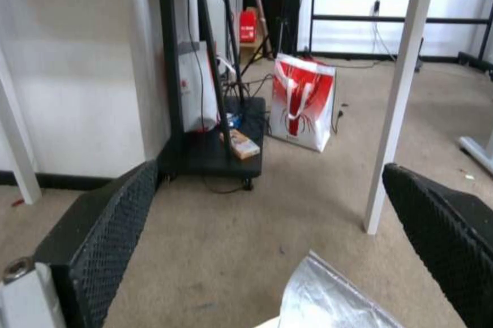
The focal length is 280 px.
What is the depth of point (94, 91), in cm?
91.7
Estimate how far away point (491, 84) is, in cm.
221.1
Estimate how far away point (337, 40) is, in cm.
273.6
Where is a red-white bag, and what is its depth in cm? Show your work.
Pixel: (304, 83)
Edges: (272, 99), (332, 106)
Size in the image = sqrt((332 - 272)**2 + (106 - 99)**2) = 60 px
True size ~ 28.7 cm
Distance from the camera = focal length * true size / size in the image = 280 * 28.7 / 60 = 133.9 cm
